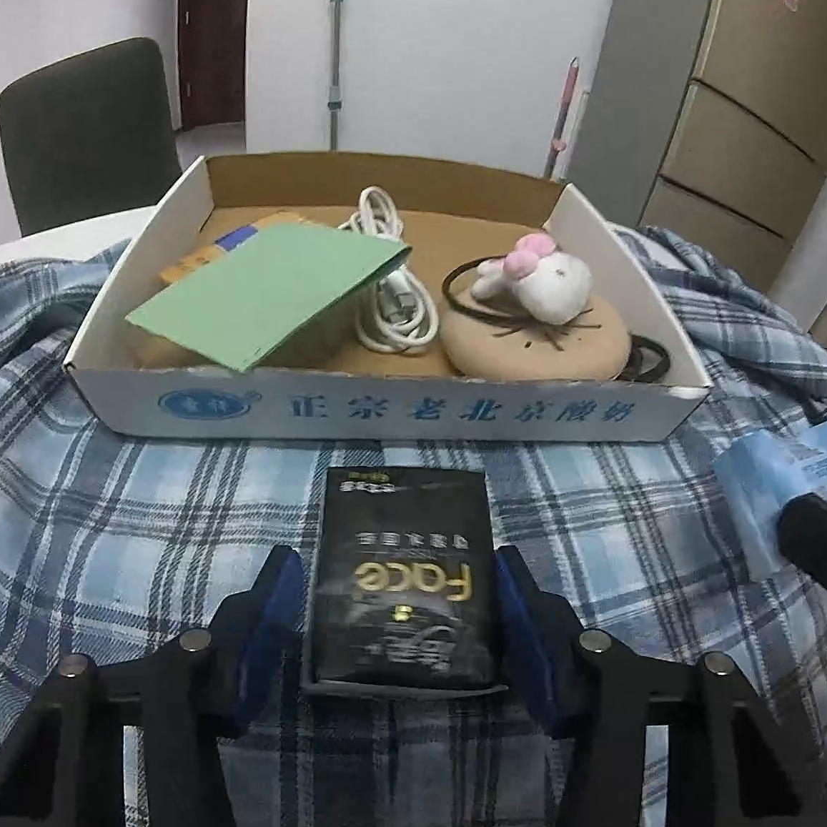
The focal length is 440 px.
Question: If this shot were printed on clear film and looked at from the back, would the black tissue pack located at (401, 602) appear on the left or right of the green card located at (234, 309)?
Answer: left

Question: Which edge should a side-to-side scan start from, right or left, if the black tissue pack located at (401, 602) is meant to come after the green card located at (234, 309)?
Answer: left

Question: If the photo is cropped starting at the lower edge, would the black tissue pack located at (401, 602) be removed before the green card located at (234, 309)?
Answer: yes

Question: Scanning this photo from top to bottom, which of the black tissue pack located at (401, 602) or the green card located at (234, 309) do you reach last?
Answer: the black tissue pack

